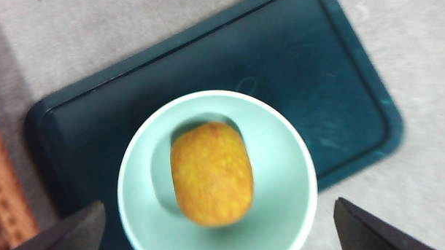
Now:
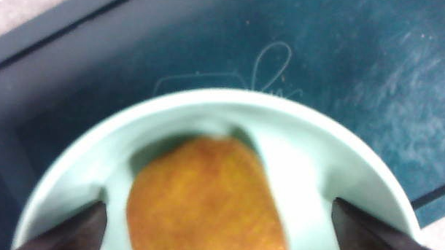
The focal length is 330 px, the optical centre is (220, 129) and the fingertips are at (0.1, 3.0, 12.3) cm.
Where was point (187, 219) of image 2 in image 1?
[201, 157]
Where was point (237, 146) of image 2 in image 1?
[228, 126]
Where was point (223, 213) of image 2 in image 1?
[219, 155]
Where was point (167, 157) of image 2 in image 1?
[190, 128]
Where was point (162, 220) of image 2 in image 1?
[189, 156]
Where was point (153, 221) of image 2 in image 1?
[185, 156]
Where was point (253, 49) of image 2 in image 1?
[236, 79]
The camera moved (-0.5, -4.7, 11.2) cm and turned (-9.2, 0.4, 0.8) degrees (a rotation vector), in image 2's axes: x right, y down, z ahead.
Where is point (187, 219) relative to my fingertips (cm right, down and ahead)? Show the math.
Match in image 1: (201, 157)
Lens distortion: small
Corrected for the turn = (201, 157) rotated by (9.2, -0.4, -0.8) degrees = (199, 104)
Parallax in y = 104 - 219 = -115 px
Pixels from centre = 104 - 129 = -25 px
Depth = (focal length * move down - pixels from centre * move ahead) / parallax = (330 * (-4.7) - (-25) * 11.2) / (-115) = (-1551 - (-280)) / (-115) = -1271 / (-115) = 11.1 cm
Right of the camera = (x - centre x) * depth / focal length = (187 - 220) * 11.1 / 330 = -1.1 cm
Down from the camera = (y - centre y) * depth / focal length = (219 - 129) * 11.1 / 330 = 3.0 cm
Offset = (right, down, depth) - fingertips = (-1.1, 3.0, 11.1) - (0.1, 3.0, 12.3) = (-1.2, 0.0, -1.2) cm
Between the fingers? yes
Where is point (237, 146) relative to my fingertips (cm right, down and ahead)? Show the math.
Match in image 1: (228, 126)
Lens distortion: small
Corrected for the turn = (228, 126) rotated by (9.2, -0.4, -0.8) degrees = (225, 72)
Parallax in y = 72 - 146 = -74 px
Pixels from centre = 72 - 129 = -57 px
Depth = (focal length * move down - pixels from centre * move ahead) / parallax = (330 * (-4.7) - (-57) * 11.2) / (-74) = (-1551 - (-638.4)) / (-74) = -912.6 / (-74) = 12.3 cm
Right of the camera = (x - centre x) * depth / focal length = (237 - 220) * 12.3 / 330 = 0.6 cm
Down from the camera = (y - centre y) * depth / focal length = (146 - 129) * 12.3 / 330 = 0.6 cm
Offset = (right, down, depth) - fingertips = (0.6, 0.6, 12.3) - (0.1, 3.0, 12.3) = (0.5, -2.4, 0.0) cm
Between the fingers? no
